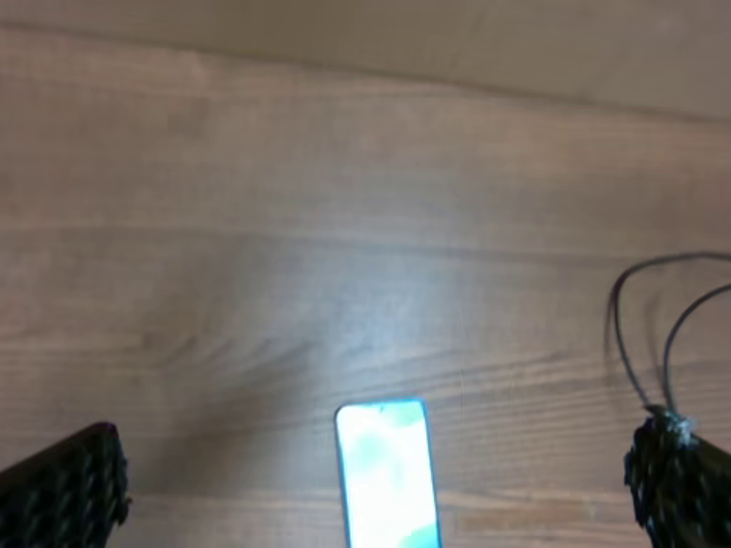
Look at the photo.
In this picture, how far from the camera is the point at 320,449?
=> Somewhere near 40.5 cm.
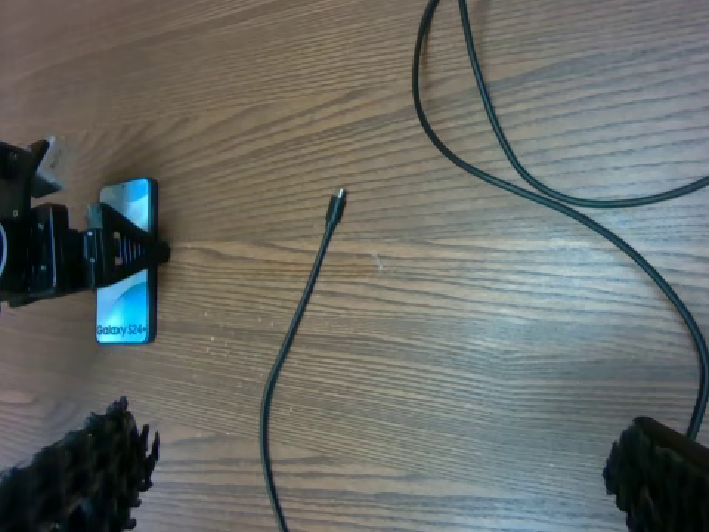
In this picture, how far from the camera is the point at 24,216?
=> Somewhere near 37.6 cm.
